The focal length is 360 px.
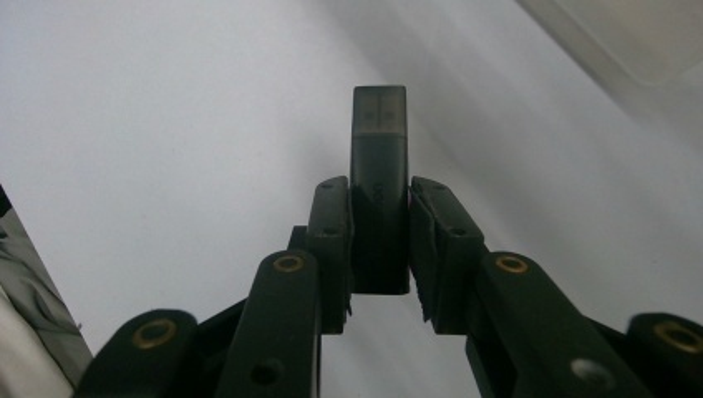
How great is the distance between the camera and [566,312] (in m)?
0.058

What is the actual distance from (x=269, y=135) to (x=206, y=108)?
0.104ft

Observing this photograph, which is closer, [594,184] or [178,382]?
[178,382]

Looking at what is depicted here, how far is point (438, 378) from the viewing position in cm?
13.0

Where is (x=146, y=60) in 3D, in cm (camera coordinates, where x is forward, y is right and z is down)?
(16.4, -9.4, -6.3)

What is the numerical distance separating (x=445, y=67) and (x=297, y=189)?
8.2 cm

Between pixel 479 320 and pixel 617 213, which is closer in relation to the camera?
pixel 479 320

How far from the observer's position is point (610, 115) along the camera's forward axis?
0.145 meters

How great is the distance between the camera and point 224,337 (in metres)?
0.066

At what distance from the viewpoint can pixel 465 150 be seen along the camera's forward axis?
5.76 inches

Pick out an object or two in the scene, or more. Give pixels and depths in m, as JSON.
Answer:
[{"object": "small stick", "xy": [380, 188], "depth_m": 0.089}]

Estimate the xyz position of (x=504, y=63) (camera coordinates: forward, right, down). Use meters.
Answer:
(0.152, 0.065, -0.057)

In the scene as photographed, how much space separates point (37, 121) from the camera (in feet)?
0.531

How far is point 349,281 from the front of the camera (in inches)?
3.39

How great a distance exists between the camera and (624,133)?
0.143 metres

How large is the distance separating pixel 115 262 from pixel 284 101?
0.316ft

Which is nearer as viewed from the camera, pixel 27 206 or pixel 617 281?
pixel 617 281

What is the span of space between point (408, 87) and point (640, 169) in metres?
0.097
